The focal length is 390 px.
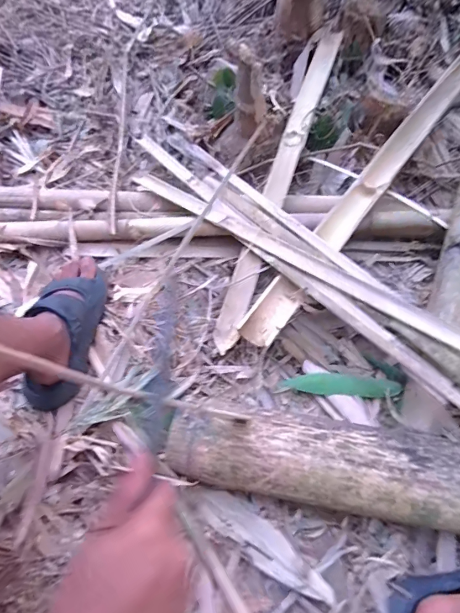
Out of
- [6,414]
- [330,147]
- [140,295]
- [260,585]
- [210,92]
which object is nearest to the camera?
[260,585]

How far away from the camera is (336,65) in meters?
1.013

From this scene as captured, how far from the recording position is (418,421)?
623 millimetres

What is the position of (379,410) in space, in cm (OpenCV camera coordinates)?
(25.4, 17.7, 67.0)

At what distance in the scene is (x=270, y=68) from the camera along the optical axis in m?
1.045

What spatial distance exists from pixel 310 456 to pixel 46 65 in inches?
53.16

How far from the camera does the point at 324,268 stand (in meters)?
0.689

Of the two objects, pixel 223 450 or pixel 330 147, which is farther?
pixel 330 147

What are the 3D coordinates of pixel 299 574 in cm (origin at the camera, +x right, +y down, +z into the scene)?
(8.4, 32.7, 47.8)

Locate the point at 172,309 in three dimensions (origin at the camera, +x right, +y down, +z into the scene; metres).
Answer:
(-0.108, 0.006, 0.735)

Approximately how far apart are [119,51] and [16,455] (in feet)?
3.965

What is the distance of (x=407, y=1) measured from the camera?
1.085 metres

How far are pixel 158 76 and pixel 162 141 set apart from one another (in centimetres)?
34.1

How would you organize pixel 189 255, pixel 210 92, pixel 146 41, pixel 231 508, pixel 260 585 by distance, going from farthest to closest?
pixel 146 41 > pixel 210 92 > pixel 189 255 > pixel 231 508 > pixel 260 585

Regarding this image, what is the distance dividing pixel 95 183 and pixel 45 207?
176mm

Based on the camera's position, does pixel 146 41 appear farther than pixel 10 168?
Yes

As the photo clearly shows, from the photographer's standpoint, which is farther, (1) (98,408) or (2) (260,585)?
(1) (98,408)

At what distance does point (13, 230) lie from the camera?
0.830 m

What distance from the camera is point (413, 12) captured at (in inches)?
41.37

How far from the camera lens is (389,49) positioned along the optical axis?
0.984m

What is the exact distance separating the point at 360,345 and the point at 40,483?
589 millimetres

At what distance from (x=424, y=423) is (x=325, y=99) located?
2.417 ft

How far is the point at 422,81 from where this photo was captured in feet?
3.153
